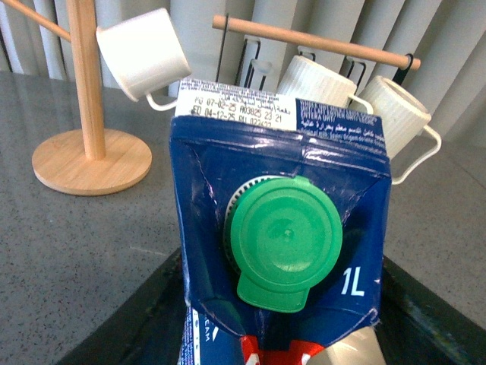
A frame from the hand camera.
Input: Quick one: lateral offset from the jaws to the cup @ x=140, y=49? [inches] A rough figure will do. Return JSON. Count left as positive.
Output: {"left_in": 4}
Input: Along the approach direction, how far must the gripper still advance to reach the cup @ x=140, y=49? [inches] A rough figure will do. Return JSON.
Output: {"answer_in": 9}
